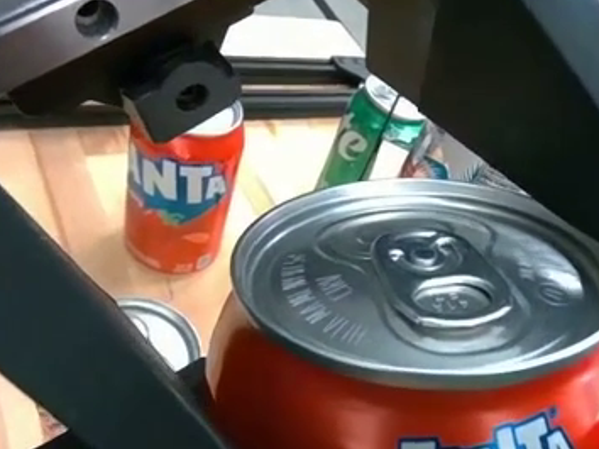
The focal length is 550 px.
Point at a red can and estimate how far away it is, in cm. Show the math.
Location: (181, 171)
Endpoints: (129, 183), (232, 188)
Apparent size = √((232 - 129)² + (188 - 183)²) = 103 px
True size ≈ 6.1 cm
Distance = focal length × true size / apparent size = 550 × 6.1 / 103 = 32.6 cm
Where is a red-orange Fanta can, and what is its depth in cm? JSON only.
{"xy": [425, 375], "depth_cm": 6.1}
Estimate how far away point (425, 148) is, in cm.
21.1
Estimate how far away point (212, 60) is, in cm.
10.9
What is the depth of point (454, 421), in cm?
6.2
